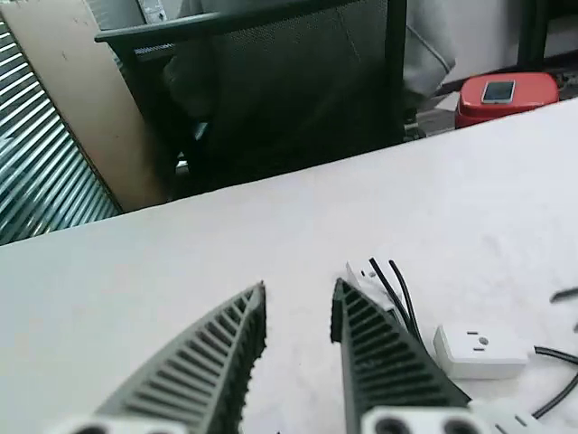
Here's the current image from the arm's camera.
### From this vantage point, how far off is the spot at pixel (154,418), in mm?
Roughly 79 mm.

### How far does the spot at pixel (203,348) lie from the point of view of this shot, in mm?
Roughly 98 mm.

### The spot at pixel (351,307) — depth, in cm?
Roughly 11.7 cm.

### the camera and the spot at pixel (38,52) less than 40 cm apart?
No.

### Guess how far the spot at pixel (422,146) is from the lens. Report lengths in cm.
Roughly 51.1 cm.

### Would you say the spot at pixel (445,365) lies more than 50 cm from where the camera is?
No.

